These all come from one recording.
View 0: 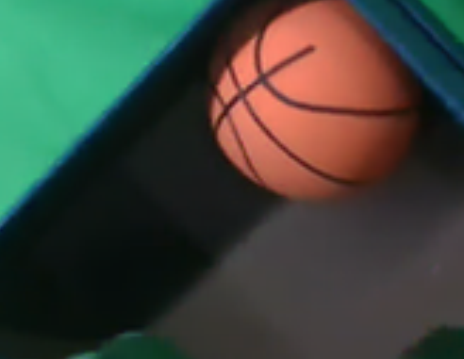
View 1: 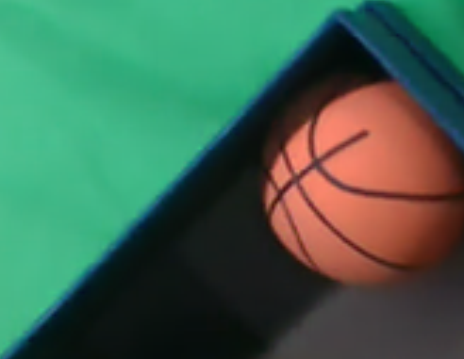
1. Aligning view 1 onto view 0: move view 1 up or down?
up
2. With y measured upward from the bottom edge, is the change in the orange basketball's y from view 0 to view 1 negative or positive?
negative
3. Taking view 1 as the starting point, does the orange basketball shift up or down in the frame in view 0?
up
